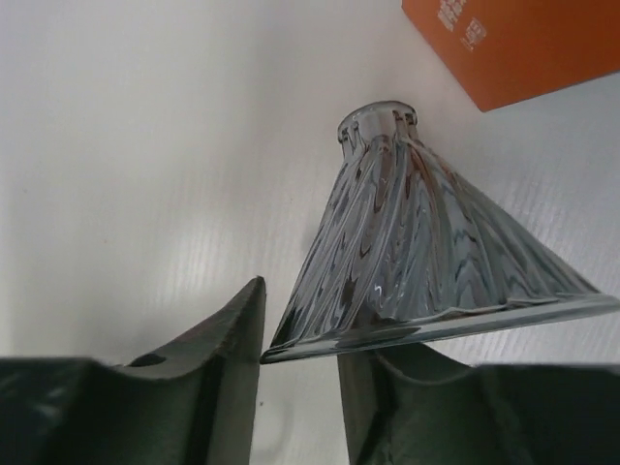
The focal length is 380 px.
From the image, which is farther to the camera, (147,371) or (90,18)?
(90,18)

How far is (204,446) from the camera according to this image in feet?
0.199

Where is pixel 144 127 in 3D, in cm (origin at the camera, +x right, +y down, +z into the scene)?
(-8.4, -5.5, 19.2)

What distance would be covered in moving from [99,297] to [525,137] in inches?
9.21

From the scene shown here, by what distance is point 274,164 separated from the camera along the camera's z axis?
0.178m

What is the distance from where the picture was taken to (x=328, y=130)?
169 mm

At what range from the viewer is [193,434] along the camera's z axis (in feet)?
0.182

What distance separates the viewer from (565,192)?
0.491 feet

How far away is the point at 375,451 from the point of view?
0.068m

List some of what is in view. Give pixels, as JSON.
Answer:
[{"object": "glass dripper", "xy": [426, 243]}, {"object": "orange box", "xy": [523, 44]}]

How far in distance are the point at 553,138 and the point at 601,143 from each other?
0.65 inches

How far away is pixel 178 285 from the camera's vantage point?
0.205 m

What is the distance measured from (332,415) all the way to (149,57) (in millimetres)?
202

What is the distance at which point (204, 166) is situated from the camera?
187mm

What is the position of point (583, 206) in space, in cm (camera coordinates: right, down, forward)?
(10.9, -1.1, 14.9)

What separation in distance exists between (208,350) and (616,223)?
0.159m

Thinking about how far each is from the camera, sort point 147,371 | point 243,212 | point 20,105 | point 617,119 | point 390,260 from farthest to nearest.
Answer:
1. point 20,105
2. point 243,212
3. point 617,119
4. point 390,260
5. point 147,371

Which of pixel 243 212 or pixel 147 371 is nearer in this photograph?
pixel 147 371
